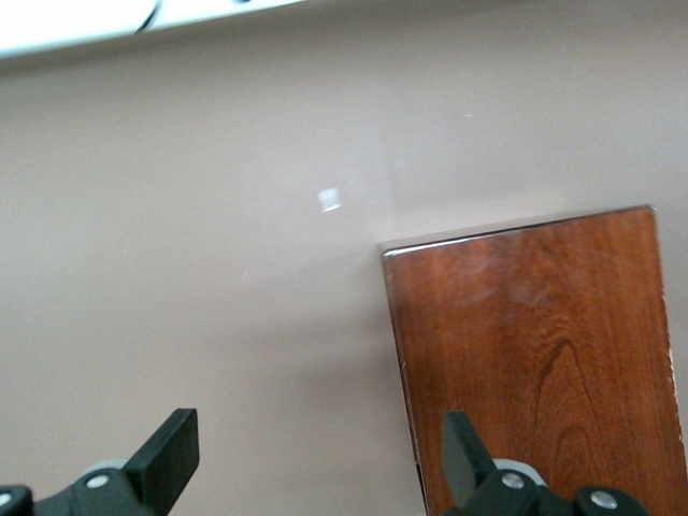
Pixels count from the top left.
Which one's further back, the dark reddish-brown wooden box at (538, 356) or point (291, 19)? point (291, 19)
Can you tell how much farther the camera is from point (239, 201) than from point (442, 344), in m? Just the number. 0.205
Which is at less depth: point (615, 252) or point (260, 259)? point (615, 252)
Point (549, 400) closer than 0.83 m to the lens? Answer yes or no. yes
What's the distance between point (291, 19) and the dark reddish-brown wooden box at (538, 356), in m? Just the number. 0.536
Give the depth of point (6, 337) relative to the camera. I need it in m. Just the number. 0.631
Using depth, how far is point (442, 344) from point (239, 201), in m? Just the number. 0.362
